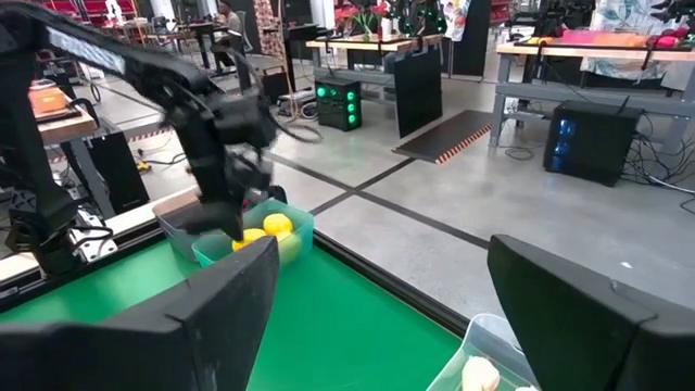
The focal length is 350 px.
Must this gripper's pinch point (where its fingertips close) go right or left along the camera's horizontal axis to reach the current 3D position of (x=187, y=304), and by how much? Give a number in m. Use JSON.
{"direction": "left", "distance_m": 0.039}

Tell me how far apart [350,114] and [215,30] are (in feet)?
8.840

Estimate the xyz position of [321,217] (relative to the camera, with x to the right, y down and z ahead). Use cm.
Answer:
(-15.5, 16.1, 239.7)

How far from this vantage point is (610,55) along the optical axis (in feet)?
7.463

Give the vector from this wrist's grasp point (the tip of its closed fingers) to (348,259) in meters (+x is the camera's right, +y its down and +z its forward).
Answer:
(-0.005, 0.096, 0.515)

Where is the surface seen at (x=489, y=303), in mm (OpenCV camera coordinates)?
(675, 513, 1649)

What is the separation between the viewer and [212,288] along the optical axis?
0.071m

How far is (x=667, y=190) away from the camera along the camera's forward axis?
92.88 inches

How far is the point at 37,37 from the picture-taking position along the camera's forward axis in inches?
17.98

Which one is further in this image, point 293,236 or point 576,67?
point 576,67

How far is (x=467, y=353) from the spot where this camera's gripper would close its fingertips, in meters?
0.362

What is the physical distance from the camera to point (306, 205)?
2.541m

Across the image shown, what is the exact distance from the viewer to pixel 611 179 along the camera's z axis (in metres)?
2.435

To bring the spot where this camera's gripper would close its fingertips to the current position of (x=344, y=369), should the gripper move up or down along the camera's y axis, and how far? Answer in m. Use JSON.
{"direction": "down", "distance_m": 0.205}

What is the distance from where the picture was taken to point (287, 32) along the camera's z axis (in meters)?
4.417

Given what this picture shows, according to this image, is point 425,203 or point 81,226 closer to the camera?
point 81,226

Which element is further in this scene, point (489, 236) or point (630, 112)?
point (630, 112)

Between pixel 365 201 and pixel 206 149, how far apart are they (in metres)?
2.088

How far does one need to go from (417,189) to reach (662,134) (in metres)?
1.839

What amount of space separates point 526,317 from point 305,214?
59.1 cm

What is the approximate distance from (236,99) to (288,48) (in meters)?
4.490

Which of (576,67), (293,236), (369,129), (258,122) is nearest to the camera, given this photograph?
(258,122)

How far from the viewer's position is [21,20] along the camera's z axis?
44.4 centimetres

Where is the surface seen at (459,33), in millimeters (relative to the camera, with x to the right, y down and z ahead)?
(1501, -2099, 4599)

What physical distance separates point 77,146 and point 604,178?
10.603 ft

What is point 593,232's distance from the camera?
202.6cm

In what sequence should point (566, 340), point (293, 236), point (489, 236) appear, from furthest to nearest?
point (489, 236), point (293, 236), point (566, 340)
